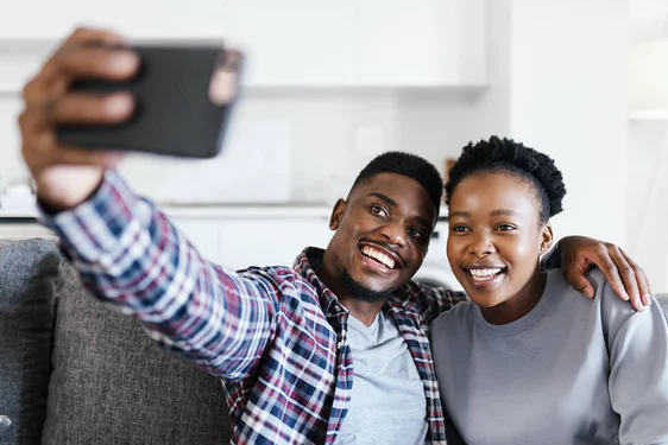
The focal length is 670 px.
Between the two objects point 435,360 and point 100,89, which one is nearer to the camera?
point 100,89

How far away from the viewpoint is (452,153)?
4.14 m

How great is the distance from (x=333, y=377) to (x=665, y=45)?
2885 millimetres

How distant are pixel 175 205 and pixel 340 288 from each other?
2600mm

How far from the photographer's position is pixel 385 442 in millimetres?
1133

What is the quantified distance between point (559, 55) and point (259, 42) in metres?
1.59

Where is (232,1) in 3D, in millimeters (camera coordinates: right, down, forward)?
(-558, -1215, 3676)

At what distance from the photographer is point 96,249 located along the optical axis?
616mm

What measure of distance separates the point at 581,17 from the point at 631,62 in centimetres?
35

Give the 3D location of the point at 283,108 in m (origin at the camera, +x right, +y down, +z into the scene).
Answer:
(-0.31, -0.71, 4.14)

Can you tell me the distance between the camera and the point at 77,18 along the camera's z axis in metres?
3.69

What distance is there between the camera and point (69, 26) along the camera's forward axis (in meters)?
3.73

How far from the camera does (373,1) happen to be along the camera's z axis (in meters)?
3.66

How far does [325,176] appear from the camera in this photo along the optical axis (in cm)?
414

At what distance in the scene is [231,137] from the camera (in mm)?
539

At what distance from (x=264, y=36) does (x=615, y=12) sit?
6.00 ft

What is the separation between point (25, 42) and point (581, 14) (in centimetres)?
302

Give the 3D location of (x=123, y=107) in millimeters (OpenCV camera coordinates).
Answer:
(-158, -86, 501)

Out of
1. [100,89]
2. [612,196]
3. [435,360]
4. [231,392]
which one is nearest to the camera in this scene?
[100,89]

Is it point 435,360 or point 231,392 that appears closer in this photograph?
point 231,392

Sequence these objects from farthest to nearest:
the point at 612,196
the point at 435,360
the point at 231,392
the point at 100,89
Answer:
the point at 612,196
the point at 435,360
the point at 231,392
the point at 100,89

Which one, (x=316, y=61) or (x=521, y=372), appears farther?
(x=316, y=61)

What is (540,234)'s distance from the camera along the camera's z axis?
128 cm
